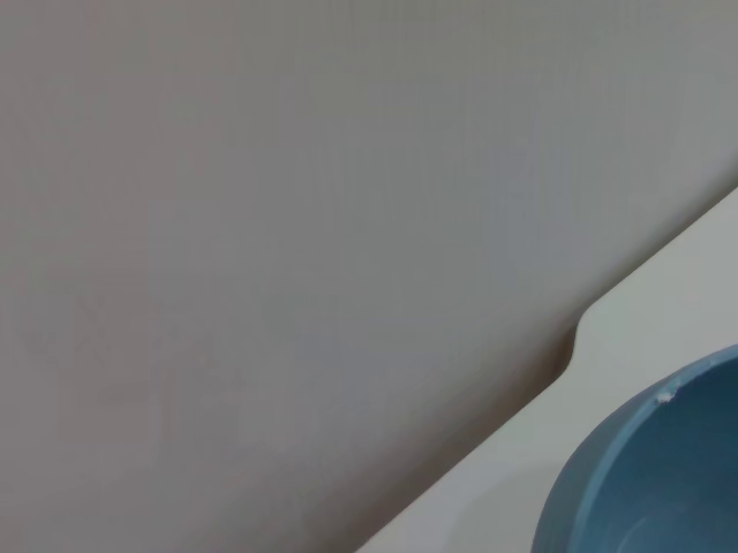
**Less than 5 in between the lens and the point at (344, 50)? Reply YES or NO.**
NO

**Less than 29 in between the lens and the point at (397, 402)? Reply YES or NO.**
YES

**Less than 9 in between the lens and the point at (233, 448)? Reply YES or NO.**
NO

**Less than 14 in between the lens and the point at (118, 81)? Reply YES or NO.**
YES

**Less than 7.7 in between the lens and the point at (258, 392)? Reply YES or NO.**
NO

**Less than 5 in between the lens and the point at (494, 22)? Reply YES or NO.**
NO

